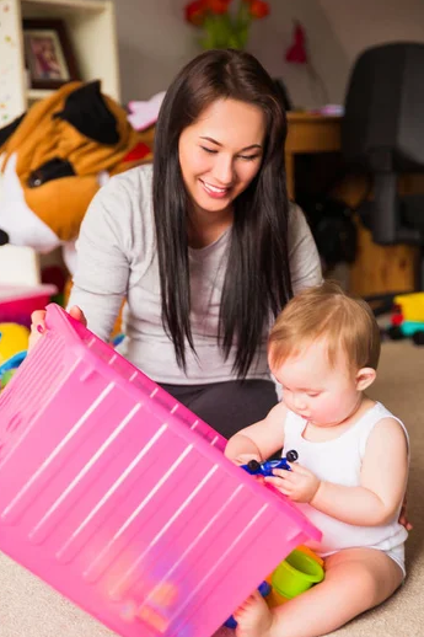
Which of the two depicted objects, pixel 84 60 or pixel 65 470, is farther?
pixel 84 60

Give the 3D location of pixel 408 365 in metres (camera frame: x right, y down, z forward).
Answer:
(0.54, 0.13, 2.24)

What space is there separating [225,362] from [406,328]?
128 cm

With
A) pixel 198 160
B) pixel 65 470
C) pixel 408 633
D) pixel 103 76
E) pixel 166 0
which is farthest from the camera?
pixel 166 0

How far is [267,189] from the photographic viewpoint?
123 cm

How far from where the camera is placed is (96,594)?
2.74 feet

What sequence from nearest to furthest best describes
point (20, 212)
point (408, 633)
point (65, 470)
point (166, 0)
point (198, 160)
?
point (65, 470) < point (408, 633) < point (198, 160) < point (20, 212) < point (166, 0)

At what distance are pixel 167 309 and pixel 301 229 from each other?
0.28m

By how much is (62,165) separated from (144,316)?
2.44 ft

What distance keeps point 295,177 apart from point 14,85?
4.57 ft

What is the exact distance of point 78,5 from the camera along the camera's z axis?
2.31 meters

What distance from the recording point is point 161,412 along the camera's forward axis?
2.61ft

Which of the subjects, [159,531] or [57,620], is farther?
[57,620]

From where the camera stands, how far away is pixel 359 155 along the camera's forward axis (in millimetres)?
2674

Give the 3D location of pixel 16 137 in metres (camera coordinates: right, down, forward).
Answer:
(-0.48, -0.45, 2.02)

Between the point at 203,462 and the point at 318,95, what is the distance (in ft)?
9.75

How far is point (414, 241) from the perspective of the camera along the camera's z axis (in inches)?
104

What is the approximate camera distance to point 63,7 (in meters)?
2.31

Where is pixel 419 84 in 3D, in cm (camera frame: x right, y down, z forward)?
(64, -72, 254)

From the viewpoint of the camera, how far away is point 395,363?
227 cm

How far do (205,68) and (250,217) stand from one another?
23cm

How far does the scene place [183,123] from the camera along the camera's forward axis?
118 centimetres

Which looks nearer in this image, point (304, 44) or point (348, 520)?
point (348, 520)
